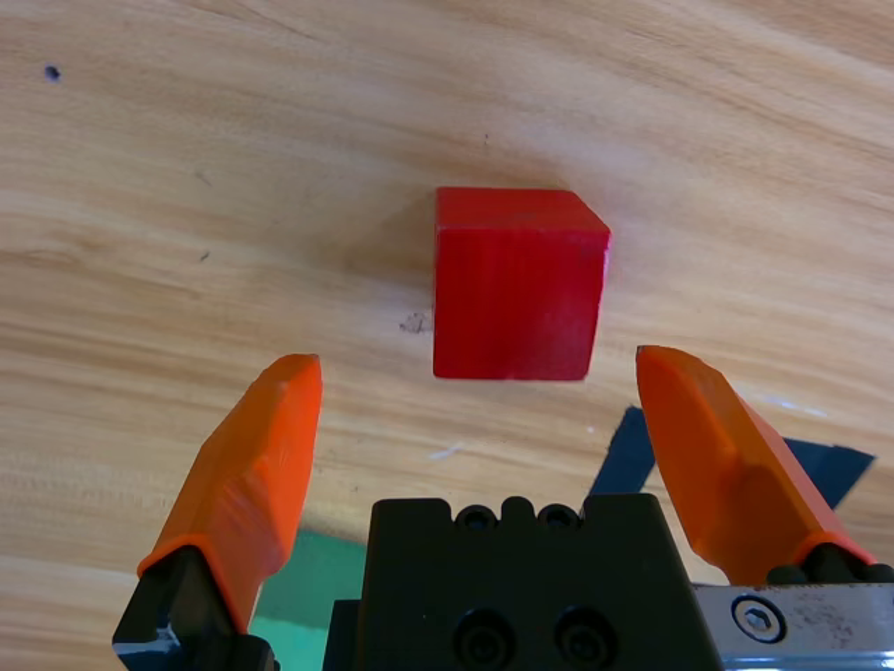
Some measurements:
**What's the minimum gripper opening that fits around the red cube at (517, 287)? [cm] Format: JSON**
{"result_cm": 3.9}

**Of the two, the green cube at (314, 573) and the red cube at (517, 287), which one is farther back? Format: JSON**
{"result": "green cube"}

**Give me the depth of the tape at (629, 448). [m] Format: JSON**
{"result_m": 0.204}

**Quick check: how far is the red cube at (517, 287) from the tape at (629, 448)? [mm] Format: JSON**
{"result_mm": 105}

